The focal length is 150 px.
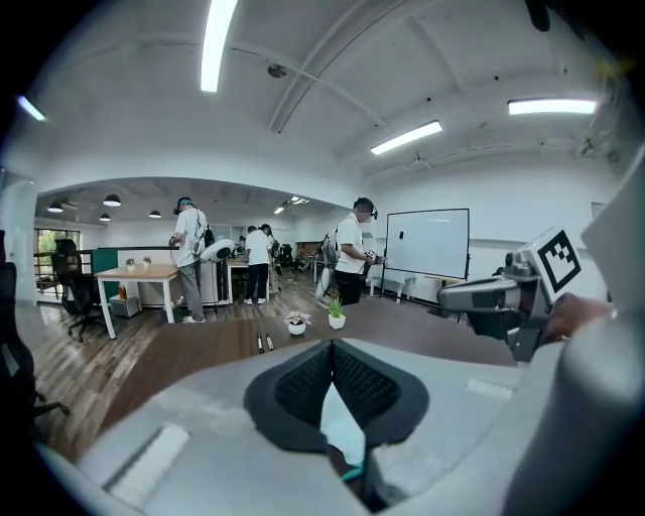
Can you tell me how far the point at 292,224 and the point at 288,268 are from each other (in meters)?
1.68

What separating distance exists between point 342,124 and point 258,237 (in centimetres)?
259.0

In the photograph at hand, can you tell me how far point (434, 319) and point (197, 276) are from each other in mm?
2518

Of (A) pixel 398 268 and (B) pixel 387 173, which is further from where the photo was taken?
(B) pixel 387 173

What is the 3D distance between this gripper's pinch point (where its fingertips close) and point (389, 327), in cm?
59.5

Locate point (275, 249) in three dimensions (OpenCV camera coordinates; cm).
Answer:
(-114.0, -30.6, 324.1)

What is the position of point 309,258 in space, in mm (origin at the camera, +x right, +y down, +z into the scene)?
(-641, -175, 5527)

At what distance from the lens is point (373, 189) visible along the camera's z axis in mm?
3863

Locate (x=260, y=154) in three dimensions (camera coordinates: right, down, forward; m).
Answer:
(-1.214, -1.977, 2.288)

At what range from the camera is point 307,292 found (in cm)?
354.7

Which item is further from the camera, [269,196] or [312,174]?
[269,196]

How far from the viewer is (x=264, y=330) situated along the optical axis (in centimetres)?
52.0

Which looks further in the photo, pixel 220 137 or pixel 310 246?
pixel 310 246

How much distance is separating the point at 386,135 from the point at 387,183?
4.458ft

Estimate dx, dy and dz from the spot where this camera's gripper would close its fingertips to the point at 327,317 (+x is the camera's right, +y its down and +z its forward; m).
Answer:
(-0.010, 0.197, 0.563)

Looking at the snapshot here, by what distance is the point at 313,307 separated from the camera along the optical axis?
2.66m

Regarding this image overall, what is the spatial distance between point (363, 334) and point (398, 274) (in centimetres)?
276.5

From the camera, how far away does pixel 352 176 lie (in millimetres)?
3474

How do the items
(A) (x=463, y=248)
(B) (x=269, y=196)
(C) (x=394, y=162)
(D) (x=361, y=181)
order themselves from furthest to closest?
(B) (x=269, y=196) > (D) (x=361, y=181) > (C) (x=394, y=162) > (A) (x=463, y=248)

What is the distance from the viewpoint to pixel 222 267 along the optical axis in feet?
7.48

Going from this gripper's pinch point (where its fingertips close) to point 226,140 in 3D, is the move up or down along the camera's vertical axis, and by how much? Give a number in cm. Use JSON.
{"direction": "up", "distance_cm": 216.9}

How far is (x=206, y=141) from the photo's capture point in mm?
1725

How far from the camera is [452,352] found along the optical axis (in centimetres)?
38.5

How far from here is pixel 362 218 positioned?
64.65 inches

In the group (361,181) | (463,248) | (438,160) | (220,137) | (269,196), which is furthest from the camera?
(269,196)

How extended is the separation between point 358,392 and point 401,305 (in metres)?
0.91

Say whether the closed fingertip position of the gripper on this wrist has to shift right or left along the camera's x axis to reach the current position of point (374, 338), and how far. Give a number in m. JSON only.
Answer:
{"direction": "right", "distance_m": 0.165}
